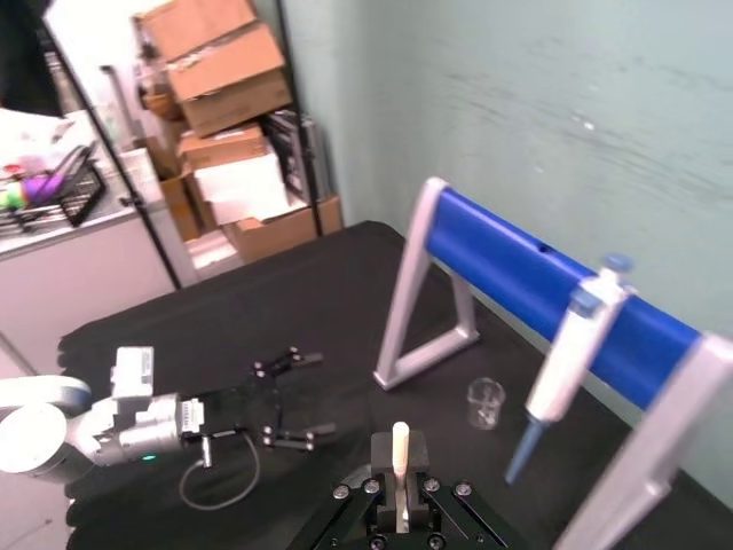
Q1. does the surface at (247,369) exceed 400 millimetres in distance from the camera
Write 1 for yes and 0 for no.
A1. 1

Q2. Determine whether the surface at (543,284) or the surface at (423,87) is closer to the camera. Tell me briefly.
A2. Should be the surface at (543,284).

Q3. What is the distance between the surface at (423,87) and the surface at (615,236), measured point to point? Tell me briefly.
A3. approx 570 millimetres

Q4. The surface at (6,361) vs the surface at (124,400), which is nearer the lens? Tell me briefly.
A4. The surface at (124,400) is closer to the camera.

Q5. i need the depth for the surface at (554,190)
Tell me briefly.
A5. About 846 millimetres.

